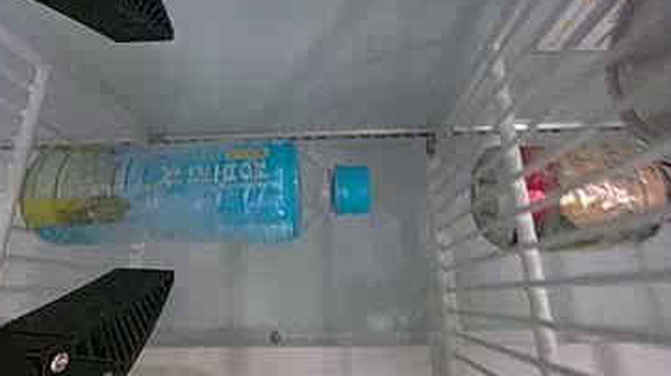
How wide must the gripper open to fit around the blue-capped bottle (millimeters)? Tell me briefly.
About 54 millimetres across.
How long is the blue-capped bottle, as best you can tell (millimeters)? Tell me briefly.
Somewhere around 201 millimetres.
